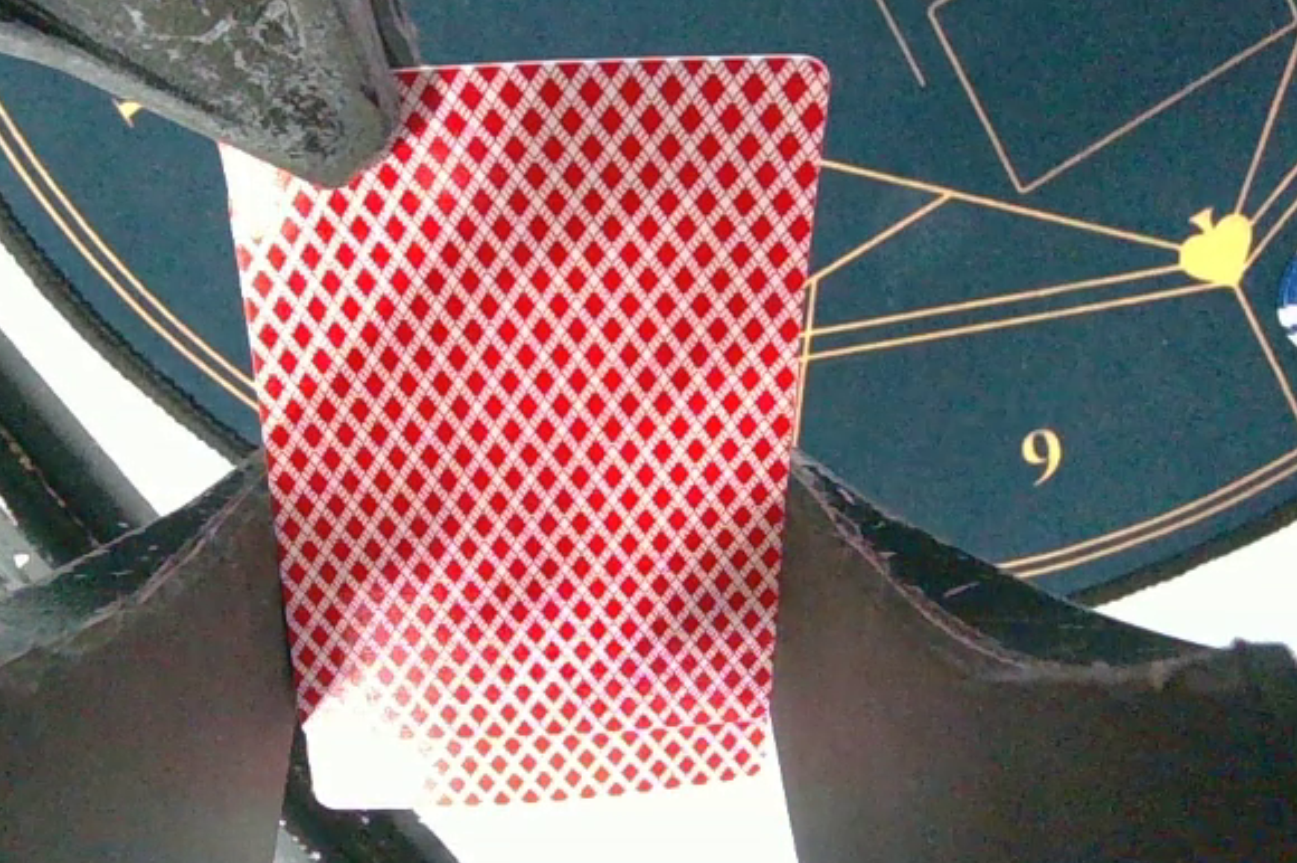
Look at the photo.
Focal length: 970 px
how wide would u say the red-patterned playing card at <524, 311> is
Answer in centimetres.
6.2 centimetres.

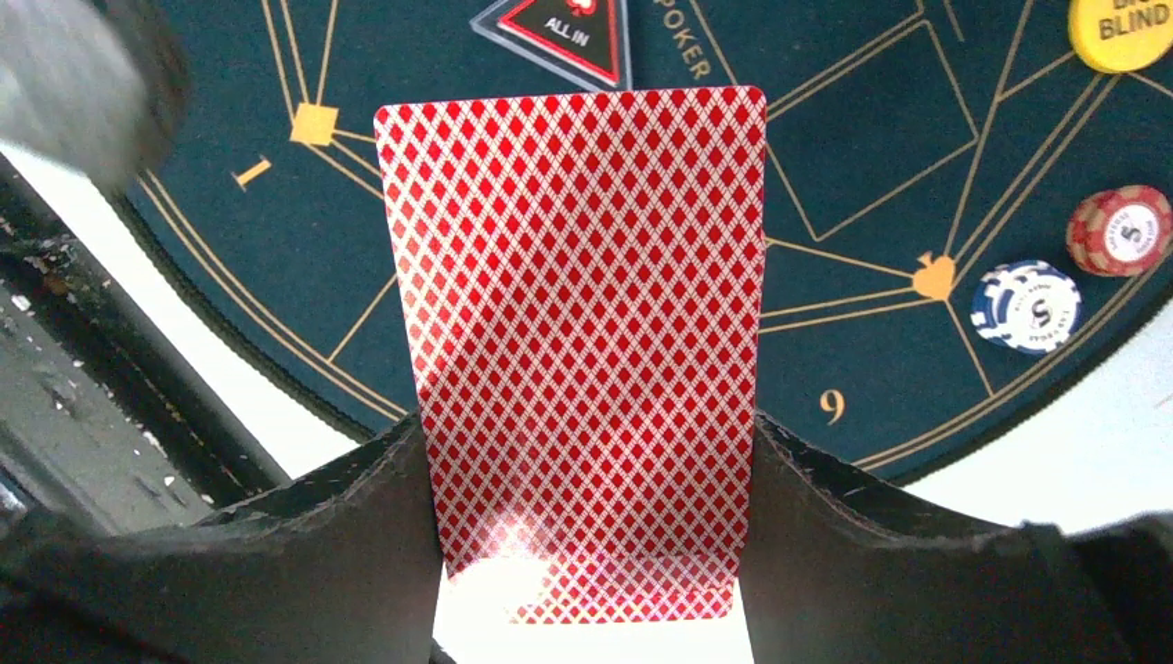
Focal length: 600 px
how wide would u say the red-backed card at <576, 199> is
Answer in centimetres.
6.2 centimetres.

